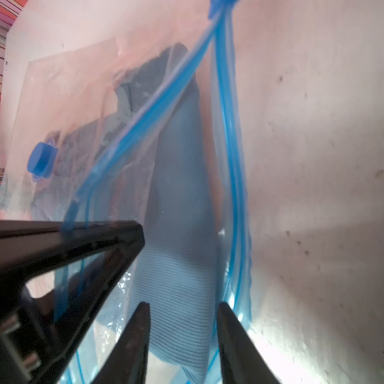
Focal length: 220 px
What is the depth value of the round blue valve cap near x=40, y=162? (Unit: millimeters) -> 234 mm
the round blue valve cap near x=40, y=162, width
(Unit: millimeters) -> 29 mm
